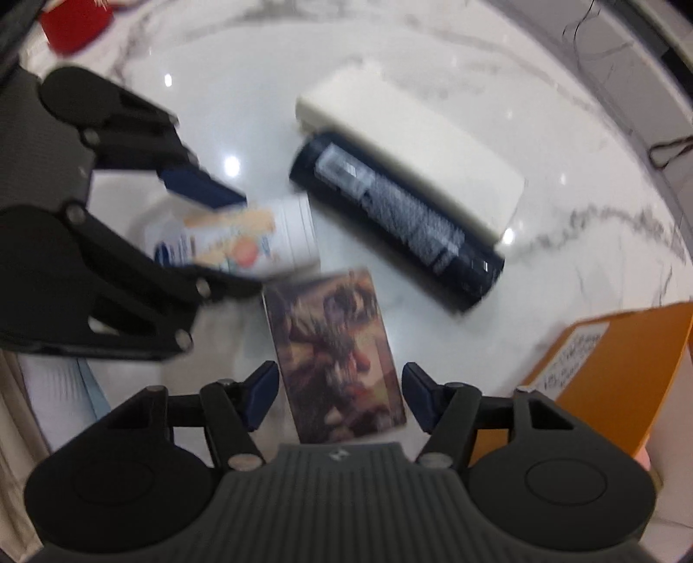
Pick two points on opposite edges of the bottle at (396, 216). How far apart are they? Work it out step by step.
Physical size ~ 3.3 cm
Opposite edges: (381, 238), (415, 191)
Size in the image = sqrt((415 - 381)**2 + (238 - 191)**2) = 58 px
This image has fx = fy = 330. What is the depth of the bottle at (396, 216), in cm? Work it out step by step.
Depth = focal length * physical size / size in the image = 330 * 3.3 / 58 = 18.8 cm
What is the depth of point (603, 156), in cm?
24.4
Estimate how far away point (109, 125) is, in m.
0.10
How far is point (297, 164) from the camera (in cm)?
17.9
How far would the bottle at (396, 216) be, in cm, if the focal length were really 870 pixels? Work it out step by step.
Depth = focal length * physical size / size in the image = 870 * 3.3 / 58 = 49.5 cm
